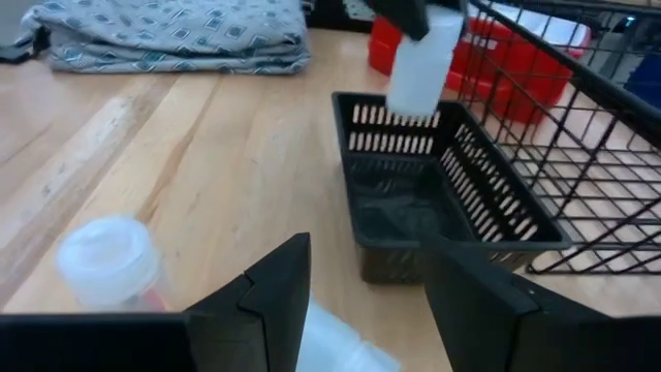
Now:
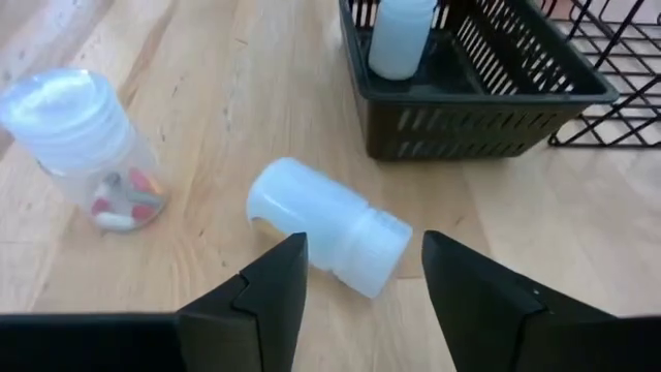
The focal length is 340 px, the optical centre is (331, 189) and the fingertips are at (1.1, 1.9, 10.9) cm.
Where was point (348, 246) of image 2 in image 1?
out of view
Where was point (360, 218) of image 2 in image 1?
[353, 355]
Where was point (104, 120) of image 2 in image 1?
[139, 264]
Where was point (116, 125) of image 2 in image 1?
[147, 266]
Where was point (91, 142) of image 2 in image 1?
[126, 283]
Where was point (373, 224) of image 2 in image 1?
[364, 361]
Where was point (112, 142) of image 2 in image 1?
[143, 279]
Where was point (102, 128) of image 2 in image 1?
[137, 270]
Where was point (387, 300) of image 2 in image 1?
out of view
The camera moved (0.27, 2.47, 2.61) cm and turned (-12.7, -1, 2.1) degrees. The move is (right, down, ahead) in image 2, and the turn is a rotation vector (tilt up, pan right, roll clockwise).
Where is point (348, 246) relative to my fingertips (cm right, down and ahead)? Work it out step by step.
In image 1: out of view, so can't triangulate
Depth by eye ≈ 12.2 cm
Right of the camera = (x - centre x) * depth / focal length = (348 - 331) * 12.2 / 340 = 0.6 cm
Down from the camera = (y - centre y) * depth / focal length = (246 - 189) * 12.2 / 340 = 2.0 cm
From the fingertips = (right, down, depth) - fingertips = (0.6, 2.0, 12.2) - (1.1, 1.9, 10.9) = (-0.5, 0.1, 1.3) cm
Is that point where the fingertips would close? maybe
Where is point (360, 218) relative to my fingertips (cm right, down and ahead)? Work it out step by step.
In image 1: (353, 355)
Lens distortion: small
Without the rotation = (353, 355) rotated by (12.7, 1, -2.1) degrees = (361, 269)
Parallax in y = 269 - 218 = 51 px
Pixels from centre = 269 - 189 = 80 px
Depth = (focal length * move down - pixels from centre * move ahead) / parallax = (340 * 2.47 - 80 * 2.61) / 51 = (839.8 - 208.8) / 51 = 631 / 51 = 12.4 cm
Right of the camera = (x - centre x) * depth / focal length = (360 - 331) * 12.4 / 340 = 1.1 cm
Down from the camera = (y - centre y) * depth / focal length = (218 - 189) * 12.4 / 340 = 1.1 cm
From the fingertips = (right, down, depth) - fingertips = (1.1, 1.1, 12.4) - (1.1, 1.9, 10.9) = (0.0, -0.8, 1.5) cm
Is that point where the fingertips would close? no
